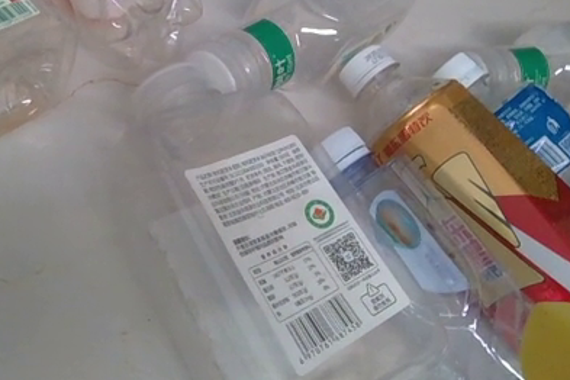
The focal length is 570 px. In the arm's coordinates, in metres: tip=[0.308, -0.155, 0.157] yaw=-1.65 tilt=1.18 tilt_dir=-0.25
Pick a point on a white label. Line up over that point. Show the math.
White label: pixel (292, 267)
Going straight down, the gripper lands: below the image
Offset right in the image ≈ 0.060 m
Offset up in the image ≈ 0.062 m
Image right, in the arm's axes = (cos(yaw), sin(yaw)) = (cos(-1.65), sin(-1.65)) = (-0.079, -0.997)
Image up, in the arm's axes = (-sin(yaw), cos(yaw)) = (0.997, -0.079)
Move = offset right · image right + offset up · image up = 0.060 · (-0.079, -0.997) + 0.062 · (0.997, -0.079) = (0.057, -0.065) m
Goal = tip + move = (0.308, -0.155) + (0.057, -0.065) = (0.365, -0.220) m
Length of the move = √(0.057² + (-0.065)²) = 0.086 m
Lined up to begin with (within 0.02 m)? 0.086 ≥ 0.02, so no
